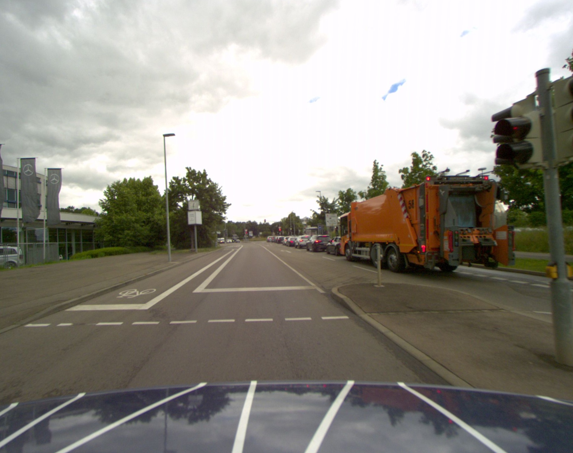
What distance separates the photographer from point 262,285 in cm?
983

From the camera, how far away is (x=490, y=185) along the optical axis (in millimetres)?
10132

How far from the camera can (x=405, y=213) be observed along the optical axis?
1097 cm

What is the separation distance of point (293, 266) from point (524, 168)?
12761 millimetres

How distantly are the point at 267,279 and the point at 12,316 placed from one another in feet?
25.3

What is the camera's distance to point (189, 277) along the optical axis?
1197 cm

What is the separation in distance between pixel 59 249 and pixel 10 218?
33.5 feet

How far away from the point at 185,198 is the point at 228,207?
17565 mm

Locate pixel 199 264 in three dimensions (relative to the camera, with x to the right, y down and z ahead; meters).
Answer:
(-5.50, 2.40, 17.25)

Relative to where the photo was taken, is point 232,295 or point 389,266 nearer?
point 232,295

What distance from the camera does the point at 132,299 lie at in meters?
7.62

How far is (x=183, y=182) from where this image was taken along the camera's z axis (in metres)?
34.7

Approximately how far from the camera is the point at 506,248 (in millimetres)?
9230

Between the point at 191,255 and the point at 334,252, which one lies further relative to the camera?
the point at 191,255

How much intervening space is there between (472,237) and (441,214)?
1093 millimetres

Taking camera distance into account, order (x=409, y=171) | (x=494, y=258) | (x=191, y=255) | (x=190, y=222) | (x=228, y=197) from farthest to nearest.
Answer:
(x=228, y=197) → (x=190, y=222) → (x=191, y=255) → (x=409, y=171) → (x=494, y=258)

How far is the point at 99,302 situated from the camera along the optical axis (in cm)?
728

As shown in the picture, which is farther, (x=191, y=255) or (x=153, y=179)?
(x=153, y=179)

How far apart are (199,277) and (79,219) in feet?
105

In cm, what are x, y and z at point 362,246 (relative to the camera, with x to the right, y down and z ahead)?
(387, 110, 1569)

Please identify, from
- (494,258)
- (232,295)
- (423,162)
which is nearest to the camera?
(232,295)

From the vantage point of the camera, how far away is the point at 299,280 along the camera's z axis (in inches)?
426

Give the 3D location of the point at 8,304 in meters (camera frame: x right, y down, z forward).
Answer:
(-7.36, 2.04, 6.71)
